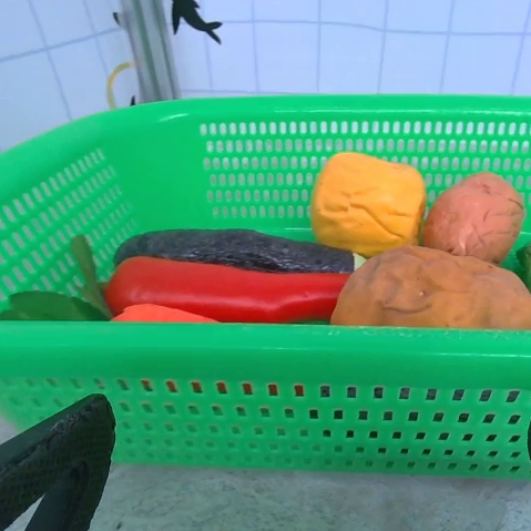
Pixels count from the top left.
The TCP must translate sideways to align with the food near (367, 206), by 2.8cm right.
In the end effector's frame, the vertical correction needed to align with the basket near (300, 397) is 2.7cm down.
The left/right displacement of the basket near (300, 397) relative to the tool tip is 0.6cm left.
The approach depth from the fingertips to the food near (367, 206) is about 17.5cm.
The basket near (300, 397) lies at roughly 13.8cm from the camera.
